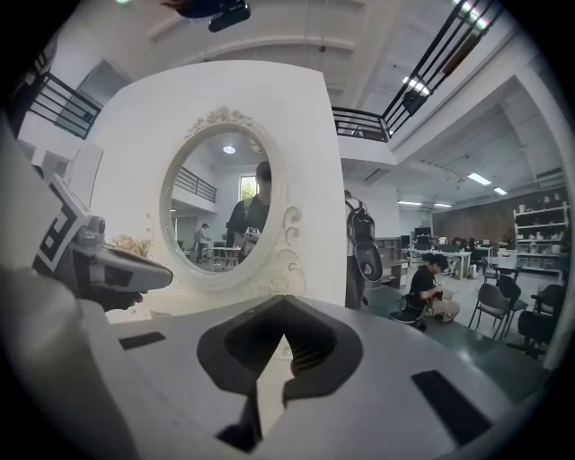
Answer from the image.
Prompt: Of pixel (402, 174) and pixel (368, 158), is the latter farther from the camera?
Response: no

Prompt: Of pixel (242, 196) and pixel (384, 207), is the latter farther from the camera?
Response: yes

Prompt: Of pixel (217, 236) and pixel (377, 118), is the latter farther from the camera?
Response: yes

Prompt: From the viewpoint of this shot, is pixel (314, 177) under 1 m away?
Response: yes

